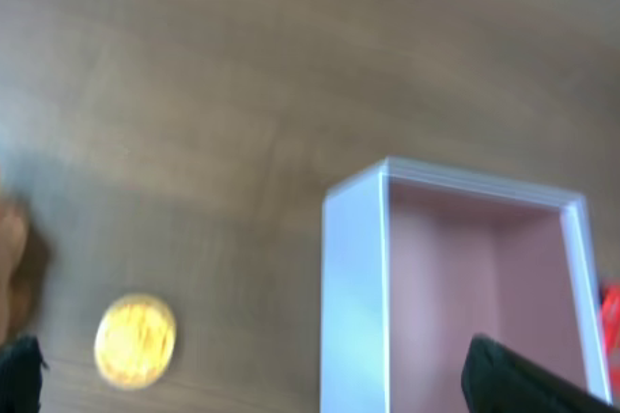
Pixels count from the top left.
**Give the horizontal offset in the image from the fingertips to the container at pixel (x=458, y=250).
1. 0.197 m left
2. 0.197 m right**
2. 0.197 m right

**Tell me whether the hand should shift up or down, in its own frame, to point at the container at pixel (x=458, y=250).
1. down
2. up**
1. down

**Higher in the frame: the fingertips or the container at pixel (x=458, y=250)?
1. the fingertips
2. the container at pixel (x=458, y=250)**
2. the container at pixel (x=458, y=250)

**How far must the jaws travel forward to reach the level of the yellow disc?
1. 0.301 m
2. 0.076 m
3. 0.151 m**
3. 0.151 m

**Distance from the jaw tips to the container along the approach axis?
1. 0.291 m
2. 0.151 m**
1. 0.291 m

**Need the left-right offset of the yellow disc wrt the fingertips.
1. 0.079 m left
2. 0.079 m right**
1. 0.079 m left

